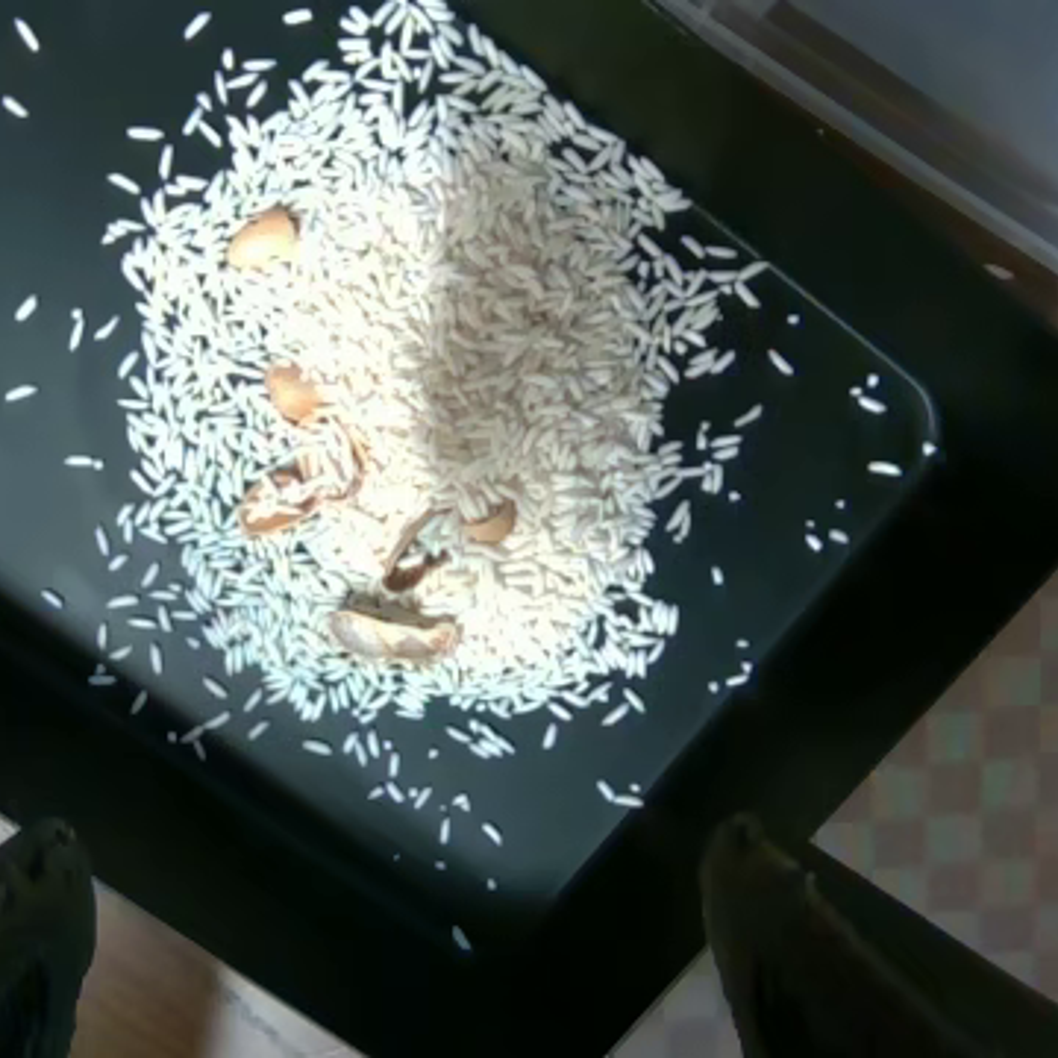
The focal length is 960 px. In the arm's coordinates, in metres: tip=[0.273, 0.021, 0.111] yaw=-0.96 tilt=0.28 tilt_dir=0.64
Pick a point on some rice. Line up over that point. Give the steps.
Rice: pixel (442, 412)
Going straight down, the gripper lands at: (390, 590)
Gap right in the image ≈ 0.011 m
Gap up in the image ≈ 0.038 m
Image right, in the arm's axes = (cos(yaw), sin(yaw)) = (cos(-0.96), sin(-0.96)) = (0.574, -0.819)
Image up, in the arm's axes = (-sin(yaw), cos(yaw)) = (0.819, 0.574)
Move = gap right × image right + gap up × image up = 0.011 × (0.574, -0.819) + 0.038 × (0.819, 0.574) = (0.037, 0.013) m
Goal = tip + move = (0.273, 0.021) + (0.037, 0.013) = (0.310, 0.034) m
Distance to move = √(0.037² + 0.013²) = 0.039 m
Already lined up (within 0.02 m)? 0.039 ≥ 0.02, so no
